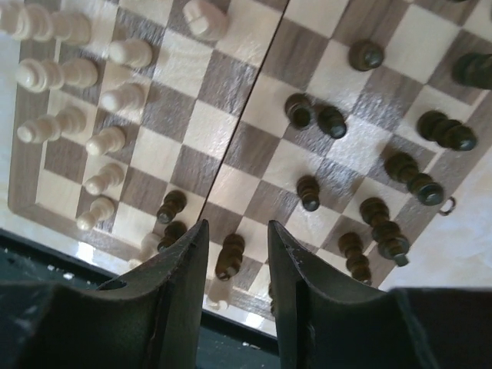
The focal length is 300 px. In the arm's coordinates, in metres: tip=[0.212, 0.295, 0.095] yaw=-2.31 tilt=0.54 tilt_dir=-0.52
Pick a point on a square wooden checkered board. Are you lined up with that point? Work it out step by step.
Square wooden checkered board: pixel (214, 141)
Spot straight below the gripper: (250, 187)
Gap right in the picture ≈ -0.024 m
Gap up in the picture ≈ 0.031 m
Picture right, in the arm's axes = (cos(yaw), sin(yaw)) = (cos(-2.31), sin(-2.31)) = (-0.674, -0.739)
Picture up, in the arm's axes = (-sin(yaw), cos(yaw)) = (0.739, -0.674)
Move = gap right × picture right + gap up × picture up = -0.024 × (-0.674, -0.739) + 0.031 × (0.739, -0.674) = (0.039, -0.003) m
Goal = tip + move = (0.212, 0.295) + (0.039, -0.003) = (0.251, 0.292) m
Distance to move = √(0.039² + (-0.003)²) = 0.039 m
Lined up (within 0.02 m)? 0.039 ≥ 0.02, so no
